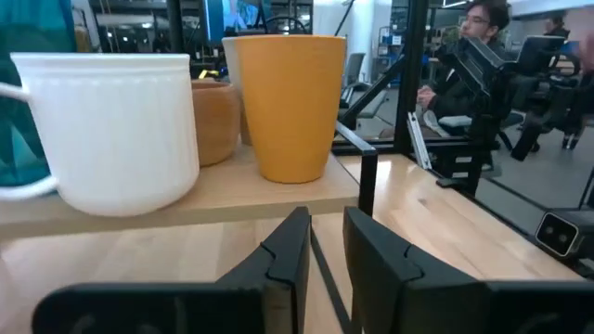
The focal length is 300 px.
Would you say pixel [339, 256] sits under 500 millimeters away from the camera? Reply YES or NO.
YES
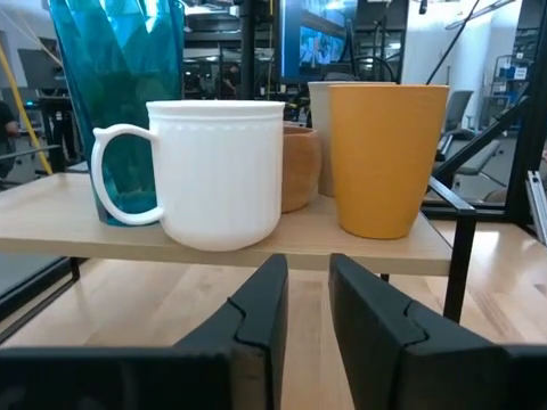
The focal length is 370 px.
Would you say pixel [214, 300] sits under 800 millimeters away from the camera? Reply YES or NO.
YES
